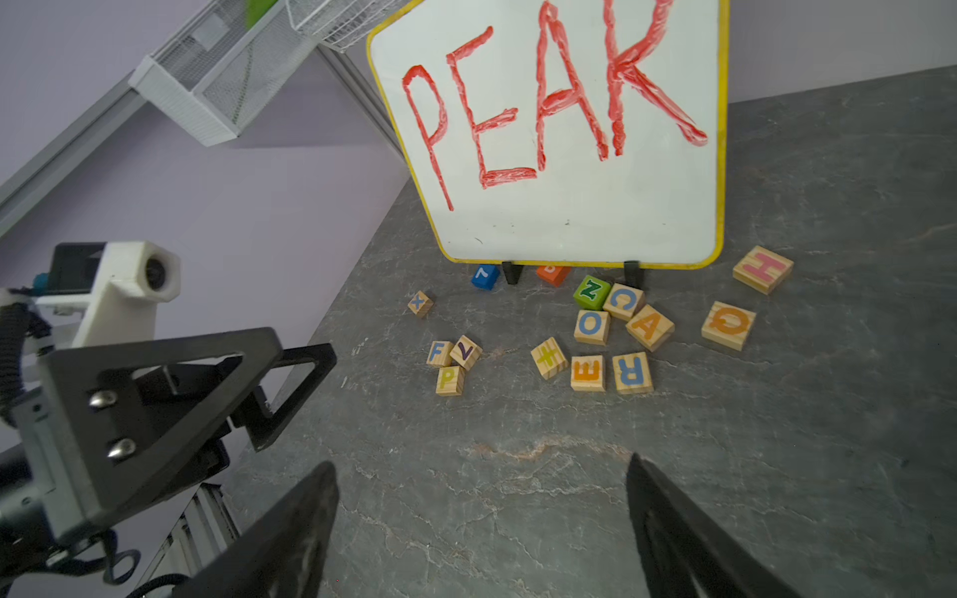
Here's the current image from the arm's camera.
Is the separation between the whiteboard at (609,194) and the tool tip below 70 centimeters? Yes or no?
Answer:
yes
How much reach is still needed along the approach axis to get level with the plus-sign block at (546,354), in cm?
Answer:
Moving straight along its axis, the tool tip reaches the level of the plus-sign block at (546,354) after 22.8 centimeters.
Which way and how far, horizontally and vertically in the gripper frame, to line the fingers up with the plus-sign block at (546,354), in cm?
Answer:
The in-plane displacement from the gripper axis to the plus-sign block at (546,354) amounts to 6.8 centimeters to the right and 12.4 centimeters down.
